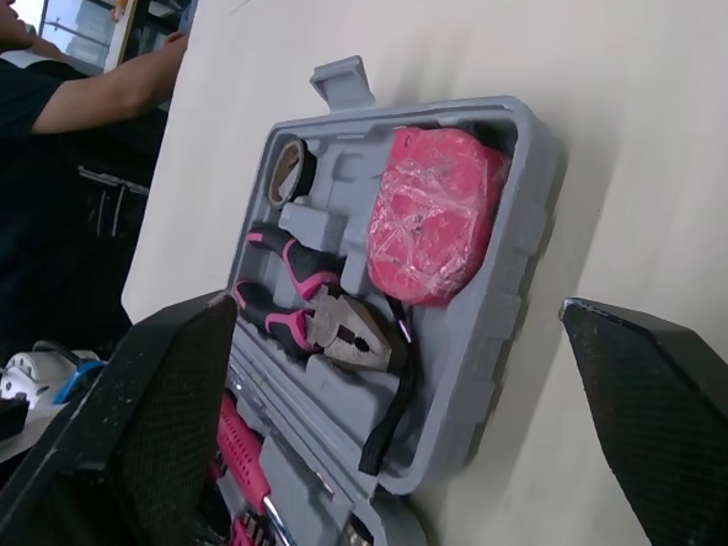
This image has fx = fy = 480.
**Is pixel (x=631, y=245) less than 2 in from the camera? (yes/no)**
no

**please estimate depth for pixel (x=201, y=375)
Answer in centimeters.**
7.9 cm

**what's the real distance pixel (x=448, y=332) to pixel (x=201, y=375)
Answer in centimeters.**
9.4 cm

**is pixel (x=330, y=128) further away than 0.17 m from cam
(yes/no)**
yes

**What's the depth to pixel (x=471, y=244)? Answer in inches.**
5.4 in

